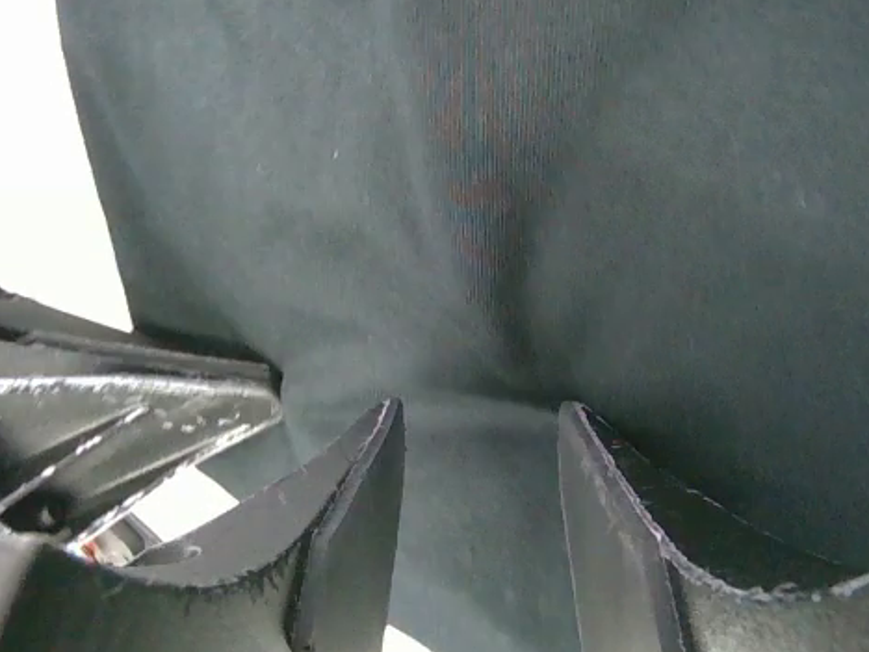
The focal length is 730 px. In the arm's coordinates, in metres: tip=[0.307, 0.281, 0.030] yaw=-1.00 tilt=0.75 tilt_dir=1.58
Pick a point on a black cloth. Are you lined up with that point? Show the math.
Black cloth: at (684, 153)
Where the gripper would land if lowered vertically: (500, 403)
Error right in the picture ≈ 0.034 m
Error up in the picture ≈ 0.058 m
Picture right, in the arm's axes = (cos(yaw), sin(yaw)) = (cos(-1.00), sin(-1.00)) = (0.540, -0.841)
Picture up, in the arm's axes = (-sin(yaw), cos(yaw)) = (0.841, 0.540)
Move = error right × picture right + error up × picture up = 0.034 × (0.540, -0.841) + 0.058 × (0.841, 0.540) = (0.067, 0.003) m
Goal = tip + move = (0.307, 0.281) + (0.067, 0.003) = (0.374, 0.284) m
Distance to move = √(0.067² + 0.003²) = 0.067 m
Lined up (within 0.02 m)? 0.067 ≥ 0.02, so no
